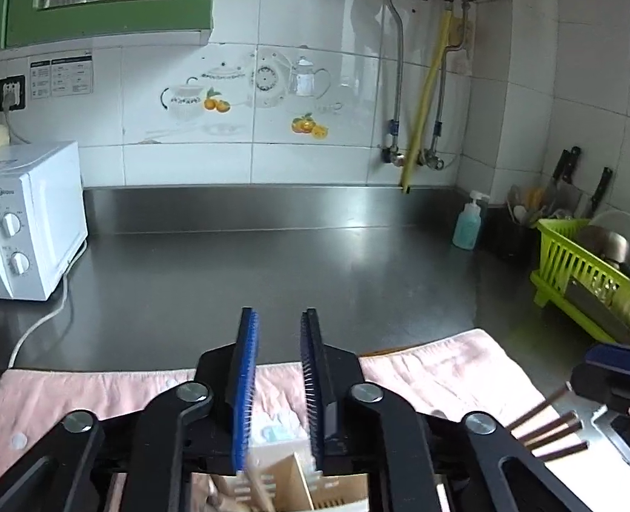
Q1. In terms of distance to the camera, which is greater: the steel counter at (276,270) or the soap bottle at (468,222)?
A1. the soap bottle

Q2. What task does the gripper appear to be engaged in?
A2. Handling or arranging kitchen utensils

Q3. Hey, which is nearer the camera, point (421,236) or the pink towel at (434,373)?
A3. the pink towel at (434,373)

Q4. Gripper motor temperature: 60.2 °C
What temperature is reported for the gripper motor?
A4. 60.2 °C

Q5. Point (209,397) and point (96,214): which of them is farther from the lens?
A5. point (96,214)

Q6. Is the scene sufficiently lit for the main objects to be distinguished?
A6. Yes, the scene is lit well enough for the main objects to be distinguished clearly.

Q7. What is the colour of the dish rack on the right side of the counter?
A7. Lime green

